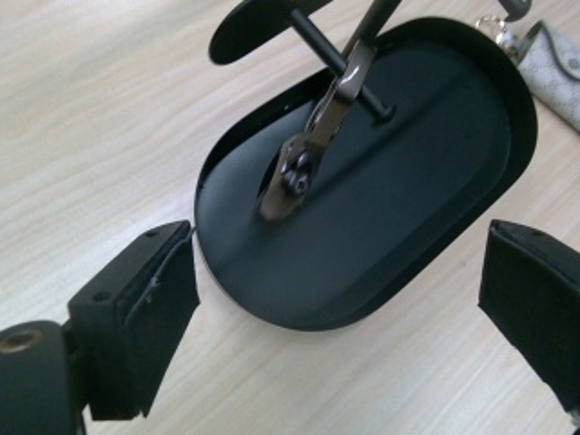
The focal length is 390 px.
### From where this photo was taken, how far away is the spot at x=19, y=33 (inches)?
The camera is 10.5 inches from the spot at x=19, y=33.

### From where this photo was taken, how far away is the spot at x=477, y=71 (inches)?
The camera is 13.3 inches from the spot at x=477, y=71.

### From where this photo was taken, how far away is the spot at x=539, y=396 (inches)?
The camera is 11.5 inches from the spot at x=539, y=396.

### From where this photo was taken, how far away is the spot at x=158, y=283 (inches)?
The camera is 3.1 inches from the spot at x=158, y=283.

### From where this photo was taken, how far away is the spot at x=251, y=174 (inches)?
The camera is 11.0 inches from the spot at x=251, y=174.

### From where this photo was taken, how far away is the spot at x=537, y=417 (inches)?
The camera is 11.3 inches from the spot at x=537, y=417.

